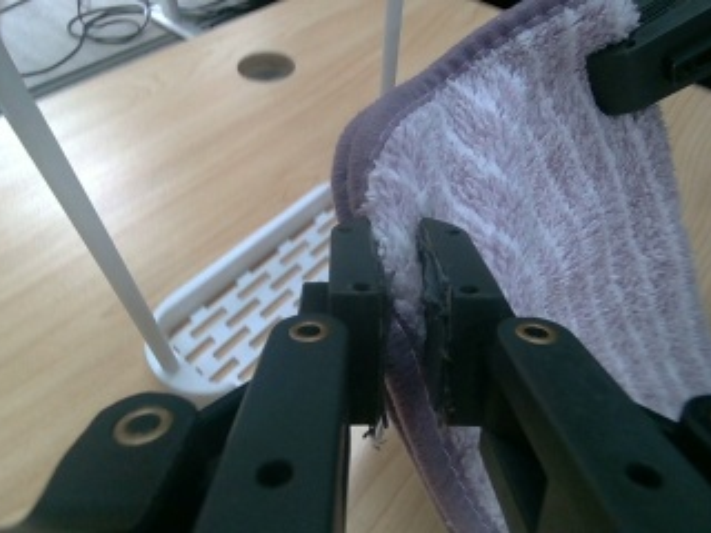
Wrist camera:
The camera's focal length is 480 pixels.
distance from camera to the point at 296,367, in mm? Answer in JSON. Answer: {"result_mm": 67}
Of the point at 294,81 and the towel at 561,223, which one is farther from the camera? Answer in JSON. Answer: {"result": "point at 294,81"}
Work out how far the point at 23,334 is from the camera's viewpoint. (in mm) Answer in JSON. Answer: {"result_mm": 247}
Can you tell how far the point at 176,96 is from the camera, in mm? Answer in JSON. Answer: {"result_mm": 384}
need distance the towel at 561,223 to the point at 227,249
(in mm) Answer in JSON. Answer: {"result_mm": 194}
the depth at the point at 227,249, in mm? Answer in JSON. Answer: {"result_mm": 287}
